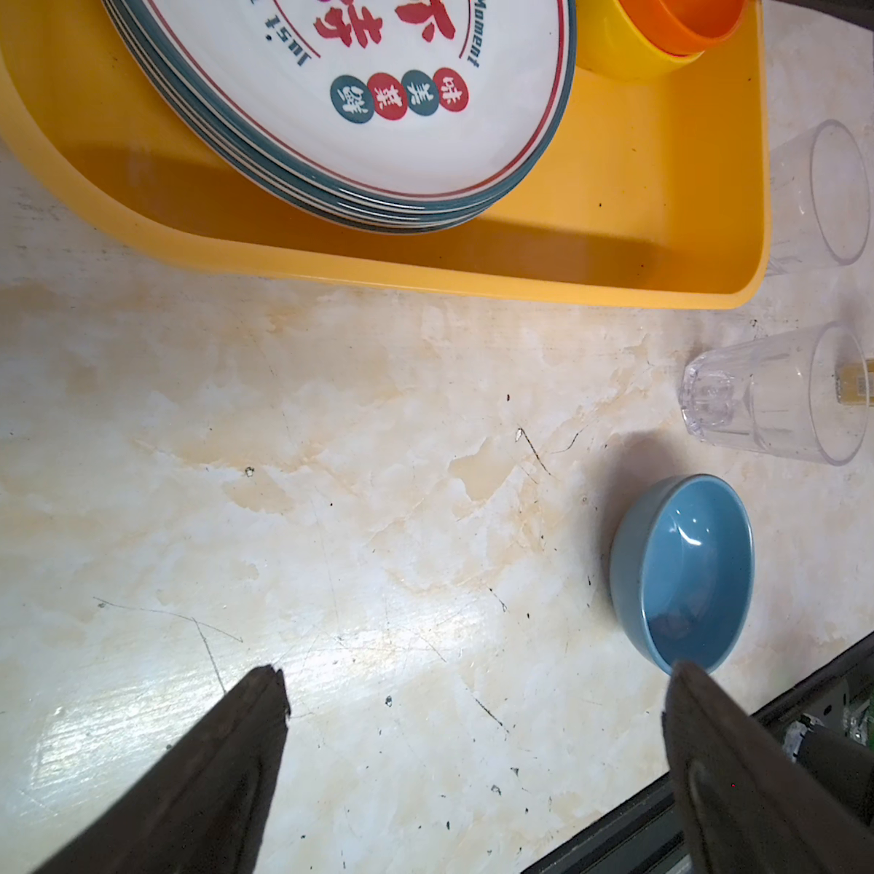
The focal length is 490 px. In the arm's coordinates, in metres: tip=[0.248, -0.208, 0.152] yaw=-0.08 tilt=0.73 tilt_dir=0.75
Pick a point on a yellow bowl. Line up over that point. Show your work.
Yellow bowl: pixel (634, 60)
Where the gripper would land: (294, 554)
Offset right in the picture ≈ 0.161 m
Offset up in the picture ≈ 0.239 m
Picture right, in the arm's axes = (cos(yaw), sin(yaw)) = (cos(-0.08), sin(-0.08)) = (0.997, -0.080)
Picture up, in the arm's axes = (-sin(yaw), cos(yaw)) = (0.080, 0.997)
Move = offset right × picture right + offset up × picture up = 0.161 × (0.997, -0.080) + 0.239 × (0.080, 0.997) = (0.180, 0.225) m
New position = tip + move = (0.248, -0.208) + (0.180, 0.225) = (0.428, 0.017) m
Distance to move = √(0.180² + 0.225²) = 0.288 m
Lined up already (within 0.02 m)? 0.288 ≥ 0.02, so no
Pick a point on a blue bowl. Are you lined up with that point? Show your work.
Blue bowl: pixel (683, 570)
Where the gripper would land: (294, 554)
Offset right in the picture ≈ 0.261 m
Offset up in the picture ≈ -0.037 m
Picture right, in the arm's axes = (cos(yaw), sin(yaw)) = (cos(-0.08), sin(-0.08)) = (0.997, -0.080)
Picture up, in the arm's axes = (-sin(yaw), cos(yaw)) = (0.080, 0.997)
Move = offset right × picture right + offset up × picture up = 0.261 × (0.997, -0.080) + (-0.037) × (0.080, 0.997) = (0.257, -0.058) m
New position = tip + move = (0.248, -0.208) + (0.257, -0.058) = (0.505, -0.266) m
Distance to move = √(0.257² + (-0.058)²) = 0.263 m
Lined up (within 0.02 m)? 0.263 ≥ 0.02, so no
